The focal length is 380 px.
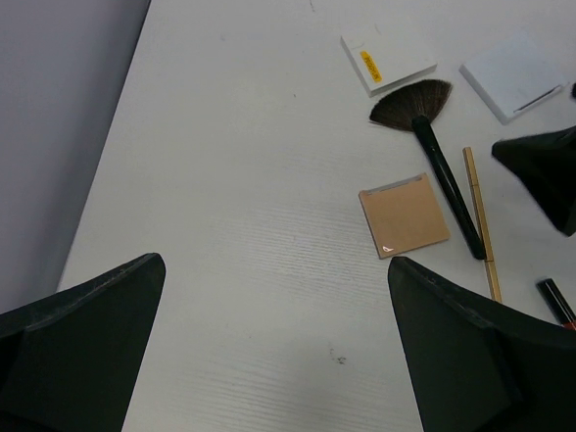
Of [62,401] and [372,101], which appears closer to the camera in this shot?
[62,401]

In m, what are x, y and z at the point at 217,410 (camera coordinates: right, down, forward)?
(-0.062, 0.173, 0.336)

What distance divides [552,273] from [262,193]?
0.913ft

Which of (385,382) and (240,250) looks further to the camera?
(240,250)

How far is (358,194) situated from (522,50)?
0.23 meters

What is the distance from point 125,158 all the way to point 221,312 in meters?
0.19

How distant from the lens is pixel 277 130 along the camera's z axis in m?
0.40

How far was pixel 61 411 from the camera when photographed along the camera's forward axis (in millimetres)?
85

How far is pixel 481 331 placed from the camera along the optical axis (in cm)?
7.8

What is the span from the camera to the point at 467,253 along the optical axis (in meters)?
0.35

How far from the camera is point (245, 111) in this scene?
0.41 meters

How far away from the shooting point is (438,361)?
101mm

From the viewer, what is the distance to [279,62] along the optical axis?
0.42 meters

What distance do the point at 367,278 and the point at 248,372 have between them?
138mm

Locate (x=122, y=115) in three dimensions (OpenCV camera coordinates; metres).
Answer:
(-0.181, -0.111, 0.419)

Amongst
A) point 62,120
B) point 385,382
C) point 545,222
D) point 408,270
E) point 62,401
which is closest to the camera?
point 62,401

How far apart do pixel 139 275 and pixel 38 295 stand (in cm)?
34.6

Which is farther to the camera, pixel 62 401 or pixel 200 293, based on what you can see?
pixel 200 293

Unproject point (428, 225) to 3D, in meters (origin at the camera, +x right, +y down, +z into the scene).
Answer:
(0.130, 0.009, 0.352)

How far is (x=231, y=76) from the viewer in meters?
0.42

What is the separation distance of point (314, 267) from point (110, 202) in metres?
0.22

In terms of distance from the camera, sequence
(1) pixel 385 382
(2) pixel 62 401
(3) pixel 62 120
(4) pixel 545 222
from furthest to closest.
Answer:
(3) pixel 62 120
(4) pixel 545 222
(1) pixel 385 382
(2) pixel 62 401

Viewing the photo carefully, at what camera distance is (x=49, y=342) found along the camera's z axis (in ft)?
0.27
